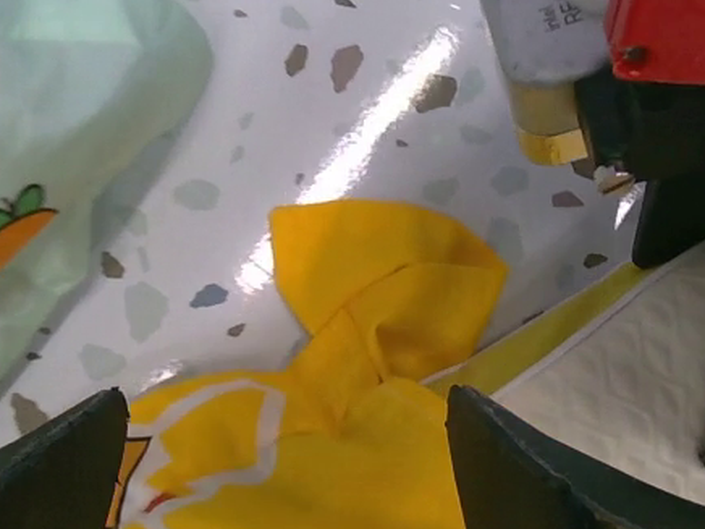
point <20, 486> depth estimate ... 9.0 cm
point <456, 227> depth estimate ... 26.6 cm
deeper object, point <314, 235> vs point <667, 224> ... point <314, 235>
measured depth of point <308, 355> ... 25.5 cm
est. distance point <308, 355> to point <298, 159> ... 8.1 cm
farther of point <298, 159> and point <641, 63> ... point <298, 159>
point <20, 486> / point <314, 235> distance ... 18.2 cm
